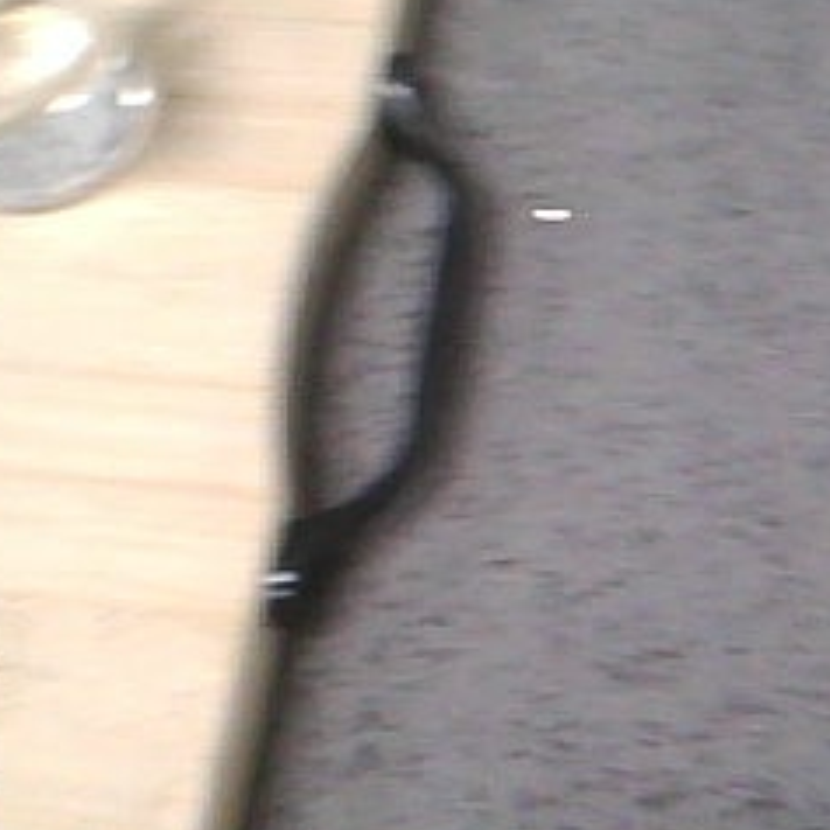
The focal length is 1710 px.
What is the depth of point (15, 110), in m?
0.31
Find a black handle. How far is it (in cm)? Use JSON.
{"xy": [327, 523], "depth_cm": 28.5}
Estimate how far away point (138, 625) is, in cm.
27.3
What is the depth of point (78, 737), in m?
0.26
